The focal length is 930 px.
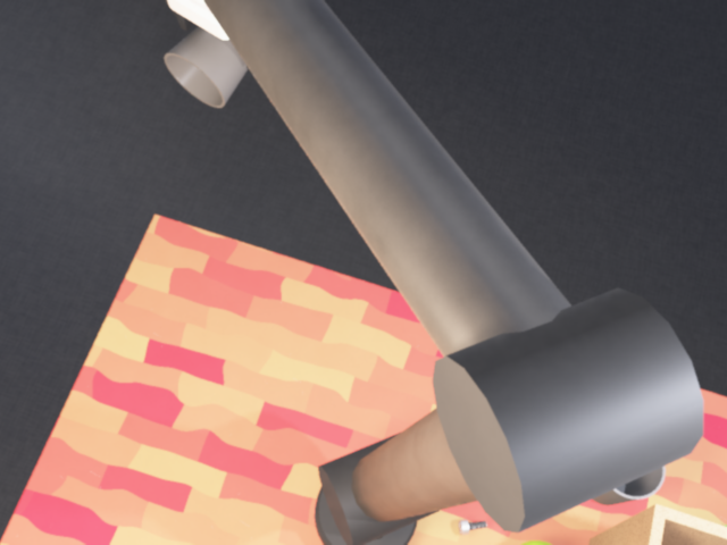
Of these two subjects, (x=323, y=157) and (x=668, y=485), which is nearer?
(x=323, y=157)

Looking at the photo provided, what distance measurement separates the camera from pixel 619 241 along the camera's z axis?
220.0 cm

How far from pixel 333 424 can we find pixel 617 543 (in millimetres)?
377

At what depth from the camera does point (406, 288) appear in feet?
1.750

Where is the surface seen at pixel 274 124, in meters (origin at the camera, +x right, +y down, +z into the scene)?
(-0.215, -0.358, 2.244)

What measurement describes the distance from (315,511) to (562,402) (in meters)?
0.743

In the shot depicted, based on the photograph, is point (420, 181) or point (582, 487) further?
point (420, 181)

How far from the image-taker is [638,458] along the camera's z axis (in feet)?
1.493

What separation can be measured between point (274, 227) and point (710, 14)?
1.364m

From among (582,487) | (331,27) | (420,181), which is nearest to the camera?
(582,487)

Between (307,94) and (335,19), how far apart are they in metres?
0.081

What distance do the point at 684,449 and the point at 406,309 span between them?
82.0 centimetres

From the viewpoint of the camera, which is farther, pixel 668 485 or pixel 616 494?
pixel 668 485

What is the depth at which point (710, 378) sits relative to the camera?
81.54 inches

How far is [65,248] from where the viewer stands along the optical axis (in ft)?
6.735

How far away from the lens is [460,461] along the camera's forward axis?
0.509 m

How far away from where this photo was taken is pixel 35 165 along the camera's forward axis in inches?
83.99

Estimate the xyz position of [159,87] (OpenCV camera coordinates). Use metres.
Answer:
(-0.495, -0.448, 2.256)

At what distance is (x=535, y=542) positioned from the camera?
1.111m

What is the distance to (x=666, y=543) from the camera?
104.7cm

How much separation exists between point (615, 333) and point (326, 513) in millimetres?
730

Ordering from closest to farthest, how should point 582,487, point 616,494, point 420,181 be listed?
point 582,487
point 420,181
point 616,494

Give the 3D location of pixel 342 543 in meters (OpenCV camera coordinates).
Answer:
(-0.025, 0.323, 1.107)
